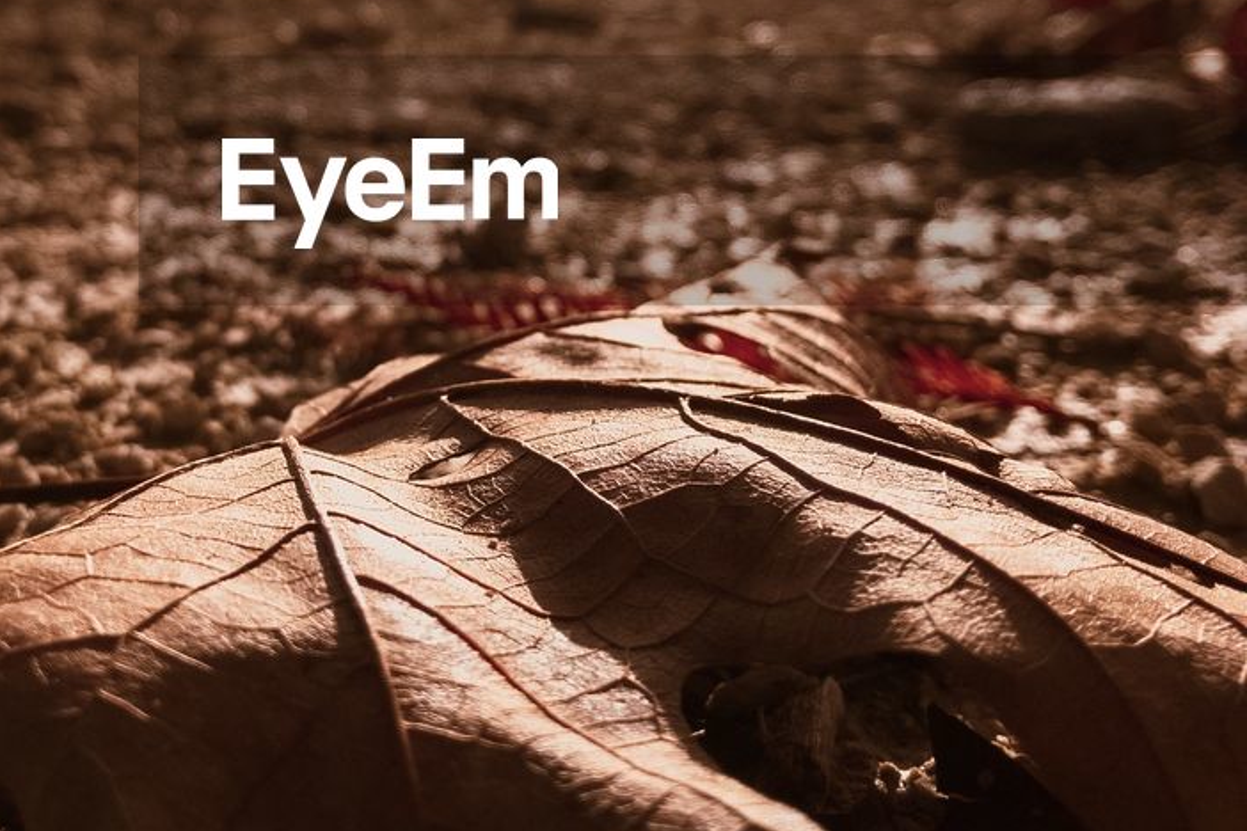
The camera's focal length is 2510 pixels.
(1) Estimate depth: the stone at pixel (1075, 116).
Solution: Somewhere near 57.5 cm.
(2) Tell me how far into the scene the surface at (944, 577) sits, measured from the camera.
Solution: Somewhere near 28.9 cm.
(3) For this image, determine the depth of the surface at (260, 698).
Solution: It's 28.4 cm away.
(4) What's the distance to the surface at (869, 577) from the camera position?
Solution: Depth: 29.1 cm.
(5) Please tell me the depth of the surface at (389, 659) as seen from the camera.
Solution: It's about 28.7 cm away.
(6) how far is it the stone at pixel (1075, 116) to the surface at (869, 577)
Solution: Around 30.8 cm.
